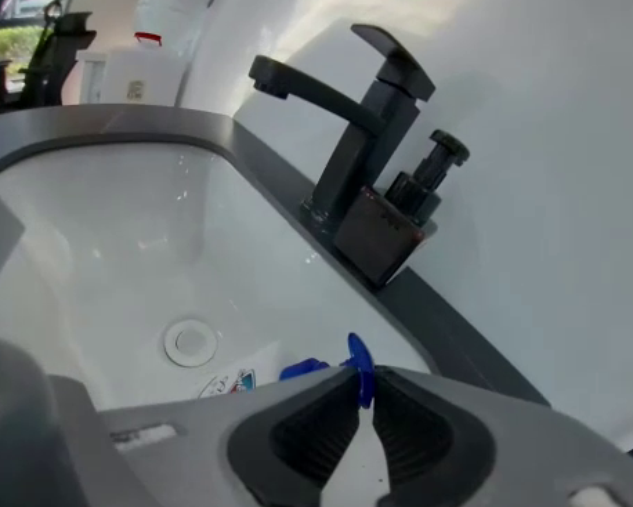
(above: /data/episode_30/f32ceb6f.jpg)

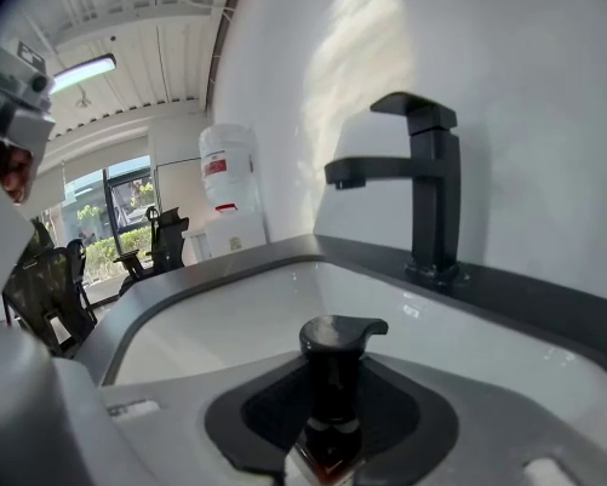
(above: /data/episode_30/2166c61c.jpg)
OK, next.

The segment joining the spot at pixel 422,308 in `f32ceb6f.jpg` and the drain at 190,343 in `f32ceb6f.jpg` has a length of 259 mm.
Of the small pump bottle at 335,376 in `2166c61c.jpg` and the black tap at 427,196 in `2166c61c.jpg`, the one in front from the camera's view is the small pump bottle.
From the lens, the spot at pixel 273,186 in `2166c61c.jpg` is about 757 mm away.
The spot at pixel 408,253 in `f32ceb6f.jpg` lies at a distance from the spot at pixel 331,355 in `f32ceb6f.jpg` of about 118 mm.
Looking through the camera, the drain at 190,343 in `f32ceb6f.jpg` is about 221 mm away.
